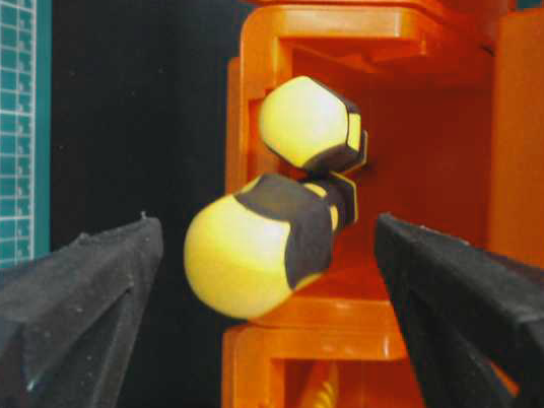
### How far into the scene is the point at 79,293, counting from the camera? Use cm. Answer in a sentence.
The camera is 10.2 cm from the point at 79,293.

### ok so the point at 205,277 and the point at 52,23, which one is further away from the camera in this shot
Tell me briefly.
The point at 52,23, by depth.

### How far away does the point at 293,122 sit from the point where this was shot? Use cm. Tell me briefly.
18.0 cm.

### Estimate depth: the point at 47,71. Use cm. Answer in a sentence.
It's 32.3 cm away.

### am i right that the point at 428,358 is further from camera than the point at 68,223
No.

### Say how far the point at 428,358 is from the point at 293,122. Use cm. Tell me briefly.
Around 8.1 cm, point to point.

